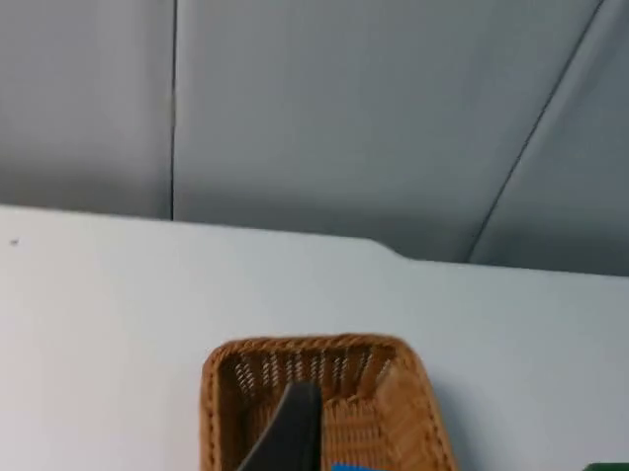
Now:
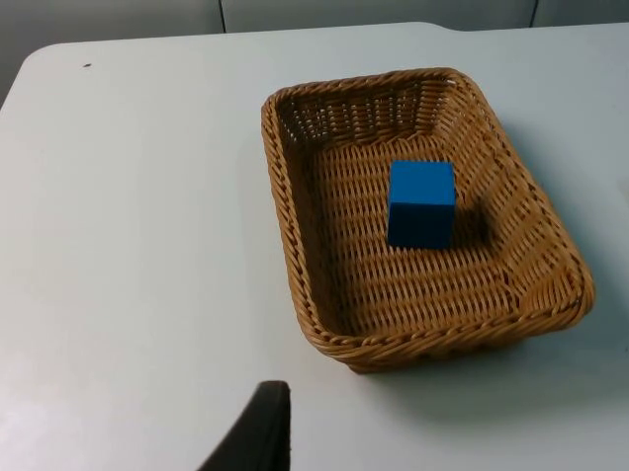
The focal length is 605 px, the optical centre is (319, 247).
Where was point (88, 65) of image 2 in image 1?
[15, 242]
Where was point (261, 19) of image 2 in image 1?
[212, 206]
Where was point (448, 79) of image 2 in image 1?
[396, 351]
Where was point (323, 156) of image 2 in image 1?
[260, 413]
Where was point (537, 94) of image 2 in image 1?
[476, 354]
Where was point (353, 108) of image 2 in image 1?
[299, 364]
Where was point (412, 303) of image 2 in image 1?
out of view
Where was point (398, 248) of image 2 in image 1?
out of view
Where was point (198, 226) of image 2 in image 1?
out of view
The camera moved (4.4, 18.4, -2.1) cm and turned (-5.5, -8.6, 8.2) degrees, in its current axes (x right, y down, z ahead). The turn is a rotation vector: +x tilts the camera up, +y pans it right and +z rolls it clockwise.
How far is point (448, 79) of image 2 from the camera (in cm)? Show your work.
Match in image 1: (396, 351)
Lens distortion: small
Without the rotation = (396, 351) rotated by (5.5, 8.6, -8.2) degrees = (500, 276)
Parallax in y = 276 - 79 = 197 px
Pixels from centre = 276 - 247 = 29 px
Depth = (focal length * move down - pixels from centre * move ahead) / parallax = (605 * 18.4 - 29 * (-2.1)) / 197 = (11132 - (-60.9)) / 197 = 11192.9 / 197 = 56.8 cm
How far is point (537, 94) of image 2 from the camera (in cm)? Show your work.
Match in image 1: (476, 354)
Lens distortion: small
Without the rotation = (476, 354) rotated by (5.5, 8.6, -8.2) degrees = (585, 268)
Parallax in y = 268 - 94 = 174 px
Pixels from centre = 268 - 247 = 21 px
Depth = (focal length * move down - pixels from centre * move ahead) / parallax = (605 * 18.4 - 21 * (-2.1)) / 174 = (11132 - (-44.1)) / 174 = 11176.1 / 174 = 64.2 cm
